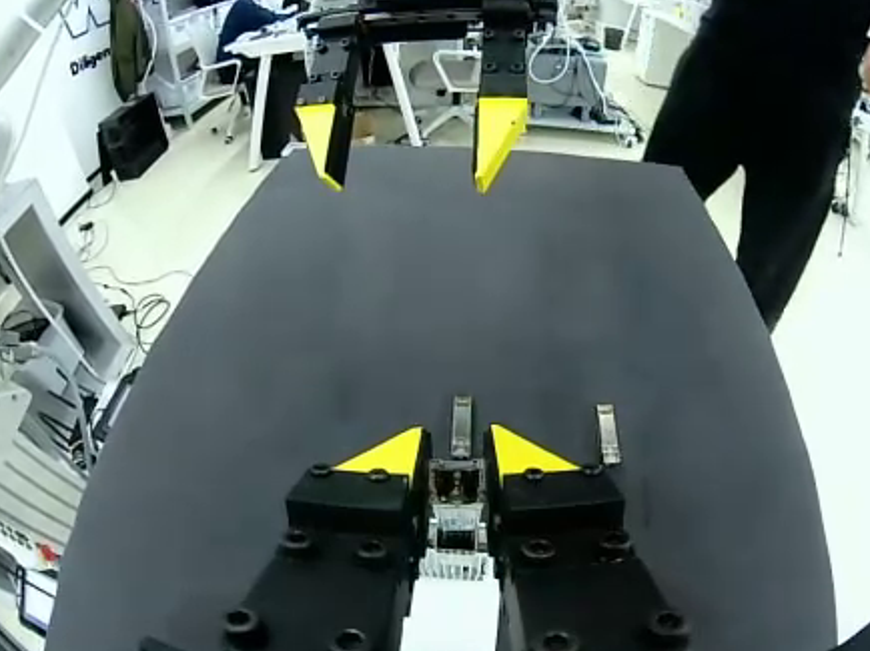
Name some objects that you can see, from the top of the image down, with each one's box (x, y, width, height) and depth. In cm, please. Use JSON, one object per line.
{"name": "white desk", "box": [637, 8, 61, 80], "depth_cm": 291.9}
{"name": "white office chair", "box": [186, 16, 55, 128], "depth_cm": 286.5}
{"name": "white desk", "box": [225, 30, 82, 140], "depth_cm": 164.9}
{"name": "white office chair", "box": [421, 42, 60, 100], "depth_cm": 213.7}
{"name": "black box", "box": [96, 94, 72, 88], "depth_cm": 216.8}

